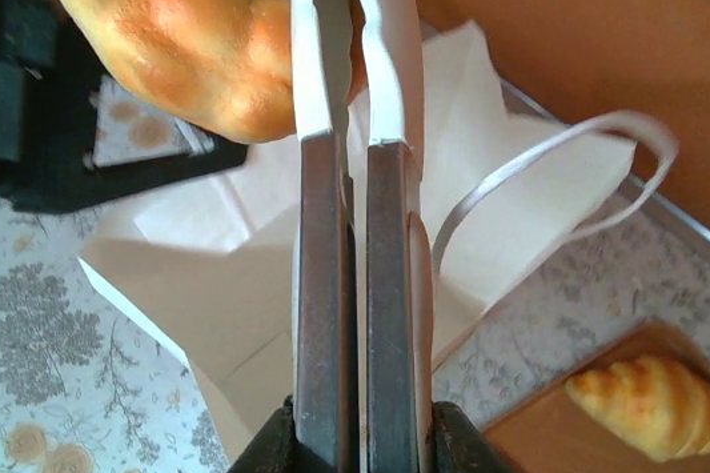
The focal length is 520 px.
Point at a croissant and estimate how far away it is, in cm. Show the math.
Position in the image: (653, 404)
Opposite edges: (640, 450), (690, 372)
Apparent span = sqrt((690 - 640)^2 + (450 - 372)^2) = 93 px
Physical span: about 7.2 cm
Depth = focal length * physical span / apparent span = 520 * 7.2 / 93 = 40.3 cm
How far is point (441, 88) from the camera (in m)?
0.256
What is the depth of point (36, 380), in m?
0.426
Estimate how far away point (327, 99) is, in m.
0.102
